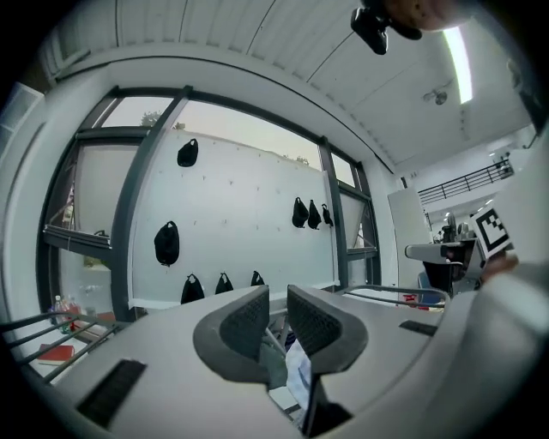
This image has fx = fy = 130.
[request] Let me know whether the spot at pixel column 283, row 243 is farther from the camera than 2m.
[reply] no
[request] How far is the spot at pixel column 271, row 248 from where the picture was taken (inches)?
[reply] 36in
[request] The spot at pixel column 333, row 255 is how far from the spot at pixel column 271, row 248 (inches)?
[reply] 26in
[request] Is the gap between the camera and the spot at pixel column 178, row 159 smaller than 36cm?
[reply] no
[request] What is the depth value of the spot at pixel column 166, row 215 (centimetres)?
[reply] 65cm
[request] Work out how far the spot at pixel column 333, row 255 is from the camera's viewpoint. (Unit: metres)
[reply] 1.19m
